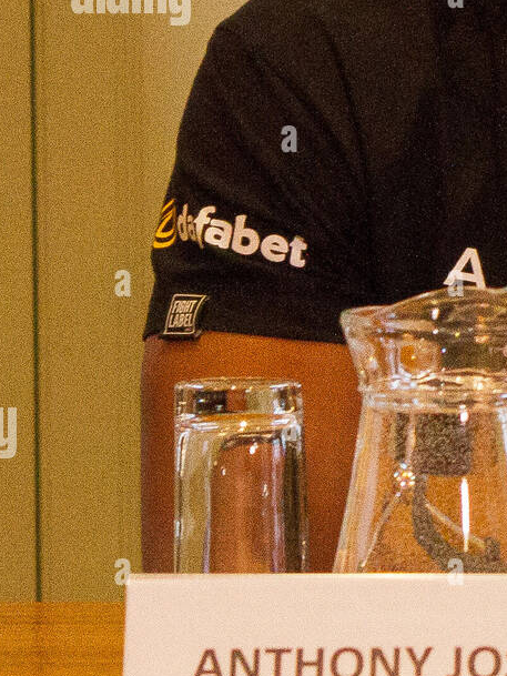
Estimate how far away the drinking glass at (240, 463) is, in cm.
263.9
